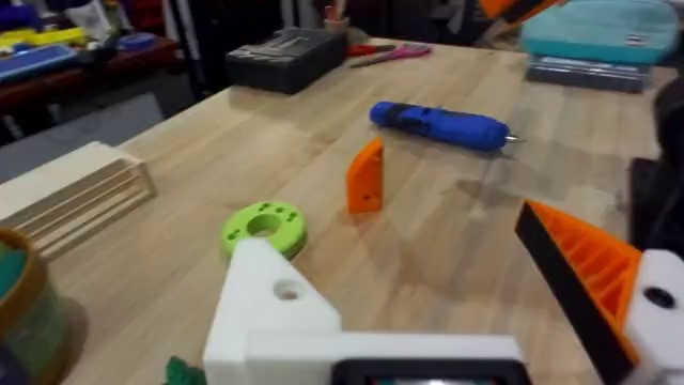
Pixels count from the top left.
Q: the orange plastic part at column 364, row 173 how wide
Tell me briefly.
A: roughly 1.5 in
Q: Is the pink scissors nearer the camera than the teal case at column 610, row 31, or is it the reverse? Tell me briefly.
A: the teal case
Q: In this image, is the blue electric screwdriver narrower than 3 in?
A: Yep.
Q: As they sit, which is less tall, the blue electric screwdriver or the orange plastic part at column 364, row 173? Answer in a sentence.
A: It's the blue electric screwdriver.
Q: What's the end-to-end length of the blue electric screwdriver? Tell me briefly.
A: Approximately 8.6 in.
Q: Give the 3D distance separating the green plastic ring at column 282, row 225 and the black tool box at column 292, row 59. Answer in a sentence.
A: I get 16.7 in.
